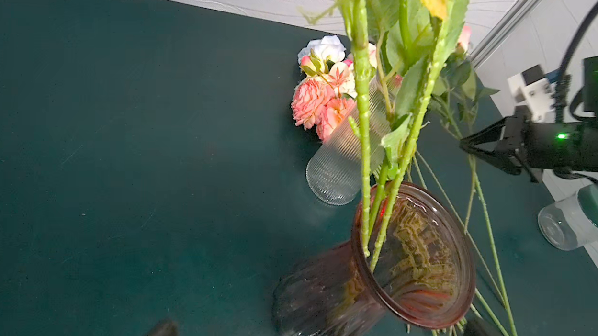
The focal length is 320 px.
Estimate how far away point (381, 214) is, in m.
0.221
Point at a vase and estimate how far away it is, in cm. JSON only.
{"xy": [332, 297], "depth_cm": 26.9}
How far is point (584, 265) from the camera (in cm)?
61.3
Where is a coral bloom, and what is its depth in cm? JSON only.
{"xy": [329, 118], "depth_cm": 46.4}
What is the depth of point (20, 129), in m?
0.363
